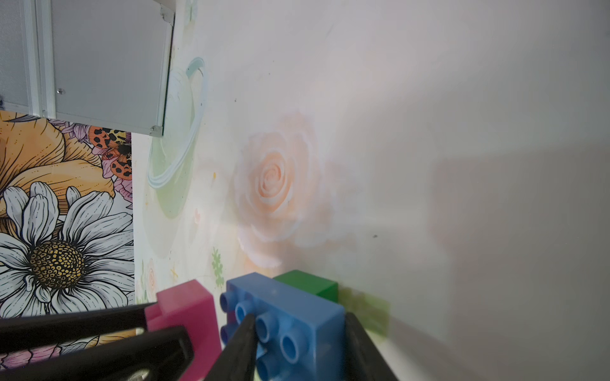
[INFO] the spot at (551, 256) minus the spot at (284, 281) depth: -64 millimeters
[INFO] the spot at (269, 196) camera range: 157 millimeters
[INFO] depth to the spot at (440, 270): 83 millimeters
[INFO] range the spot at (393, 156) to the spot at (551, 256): 57 millimeters
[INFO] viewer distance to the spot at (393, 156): 95 millimeters
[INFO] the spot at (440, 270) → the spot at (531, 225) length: 30 millimeters
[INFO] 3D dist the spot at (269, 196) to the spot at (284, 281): 58 millimeters
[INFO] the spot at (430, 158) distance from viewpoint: 85 millimeters
